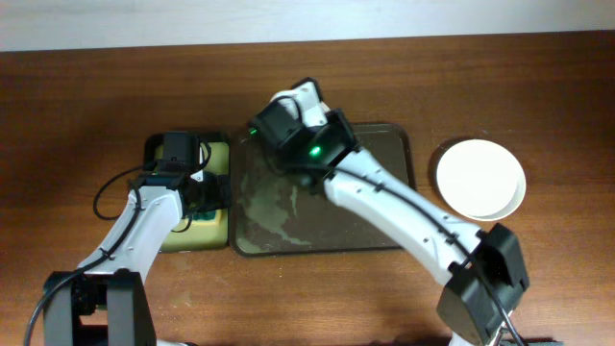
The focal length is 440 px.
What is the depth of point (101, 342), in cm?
44.6
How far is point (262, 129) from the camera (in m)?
0.597
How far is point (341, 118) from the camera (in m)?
0.679
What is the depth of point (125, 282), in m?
0.437
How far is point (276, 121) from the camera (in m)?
0.582
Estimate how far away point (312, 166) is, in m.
0.531
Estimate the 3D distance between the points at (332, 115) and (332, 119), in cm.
0.6
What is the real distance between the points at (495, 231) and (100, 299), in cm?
42.1
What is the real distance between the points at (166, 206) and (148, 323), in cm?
16.2
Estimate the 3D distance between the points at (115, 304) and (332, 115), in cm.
39.8
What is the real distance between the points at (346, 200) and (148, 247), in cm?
24.2
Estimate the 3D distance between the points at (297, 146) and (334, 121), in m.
0.114
